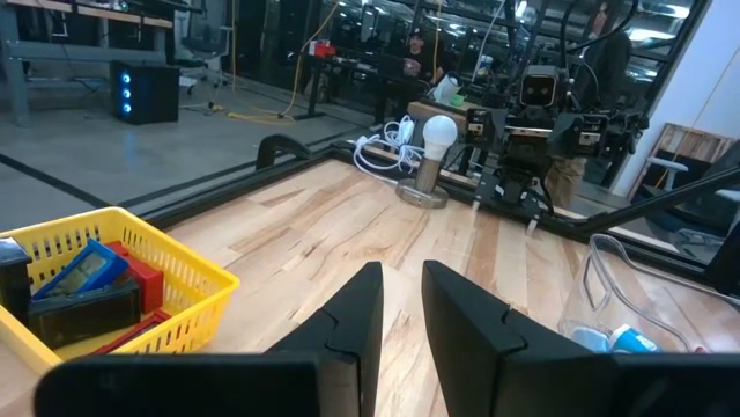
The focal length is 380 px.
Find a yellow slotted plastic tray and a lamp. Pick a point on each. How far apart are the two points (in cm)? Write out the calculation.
Yellow slotted plastic tray: pixel (201, 285), depth ~ 29.0 cm
Lamp: pixel (417, 190), depth ~ 68.9 cm
Gap in the image plane ~ 23.7 cm
Depth gap = 68.9 - 29.0 = 39.9 cm
Distance = sqrt(gap in the image plane**2 + depth gap**2) = sqrt(23.7**2 + 39.9**2) = 46.4 cm
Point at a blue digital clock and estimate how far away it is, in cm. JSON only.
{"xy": [96, 266], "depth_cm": 28.9}
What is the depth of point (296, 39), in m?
4.85
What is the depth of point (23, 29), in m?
2.72
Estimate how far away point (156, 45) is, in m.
3.58
